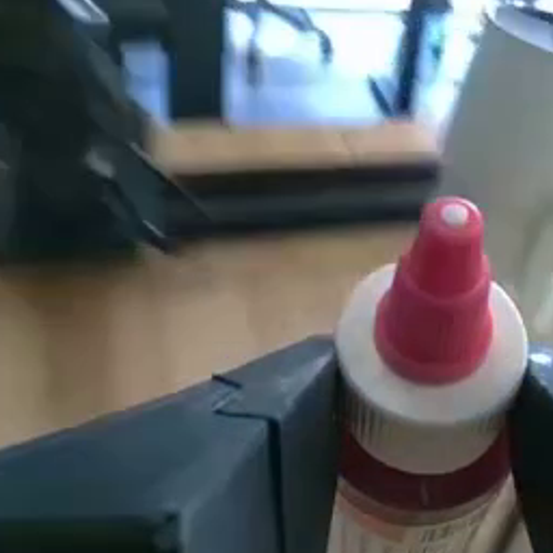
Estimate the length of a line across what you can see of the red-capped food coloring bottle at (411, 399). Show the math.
Actual size ~ 2.2 cm
Opposite edges: (343, 399), (510, 401)
Size in the image = sqrt((510 - 343)**2 + (401 - 399)**2) = 167 px
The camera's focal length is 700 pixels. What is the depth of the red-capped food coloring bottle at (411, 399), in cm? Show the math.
Distance = focal length * actual size / size in the image = 700 * 2.2 / 167 = 9.2 cm
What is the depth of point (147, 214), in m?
0.478
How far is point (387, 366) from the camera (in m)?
0.094
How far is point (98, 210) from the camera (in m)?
0.467
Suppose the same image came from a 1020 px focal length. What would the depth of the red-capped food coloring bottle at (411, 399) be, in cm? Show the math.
Distance = focal length * actual size / size in the image = 1020 * 2.2 / 167 = 13.4 cm
